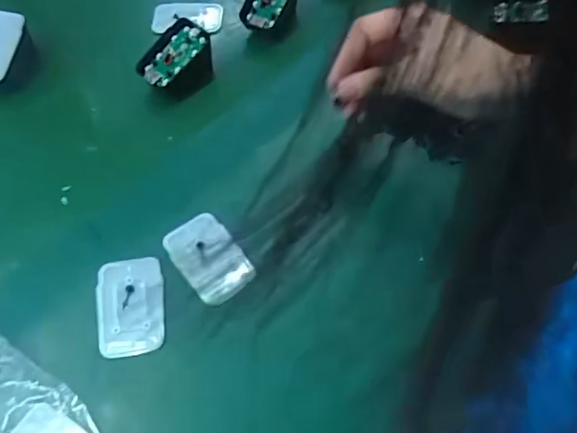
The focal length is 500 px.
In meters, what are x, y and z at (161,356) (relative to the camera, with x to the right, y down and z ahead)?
(-0.087, 0.095, 0.342)

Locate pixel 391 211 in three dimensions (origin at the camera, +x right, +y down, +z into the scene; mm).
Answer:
(84, -4, 407)

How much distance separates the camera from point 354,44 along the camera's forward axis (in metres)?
0.354

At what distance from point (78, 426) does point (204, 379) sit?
82 mm

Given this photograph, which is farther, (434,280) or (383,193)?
(383,193)

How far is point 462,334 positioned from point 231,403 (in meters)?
0.162

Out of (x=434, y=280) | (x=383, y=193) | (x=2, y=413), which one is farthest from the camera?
(x=383, y=193)

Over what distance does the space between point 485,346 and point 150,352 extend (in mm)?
225

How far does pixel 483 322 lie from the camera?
342 millimetres

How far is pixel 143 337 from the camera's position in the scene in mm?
344

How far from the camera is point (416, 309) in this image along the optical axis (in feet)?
1.186

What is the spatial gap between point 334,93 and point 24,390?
286 millimetres

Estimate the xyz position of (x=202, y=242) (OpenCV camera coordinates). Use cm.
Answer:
(-6.5, 2.0, 37.9)

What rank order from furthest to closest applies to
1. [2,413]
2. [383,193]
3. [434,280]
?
[383,193]
[434,280]
[2,413]

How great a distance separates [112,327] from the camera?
1.141ft

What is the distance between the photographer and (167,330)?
349 millimetres

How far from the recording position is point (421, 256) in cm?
38.2

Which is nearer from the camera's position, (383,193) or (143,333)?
(143,333)

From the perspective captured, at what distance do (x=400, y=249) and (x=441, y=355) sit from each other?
0.281 feet

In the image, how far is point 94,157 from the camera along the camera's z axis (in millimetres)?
852

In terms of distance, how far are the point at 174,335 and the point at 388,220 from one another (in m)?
0.186

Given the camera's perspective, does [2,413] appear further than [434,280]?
No

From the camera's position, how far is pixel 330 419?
12.93 inches
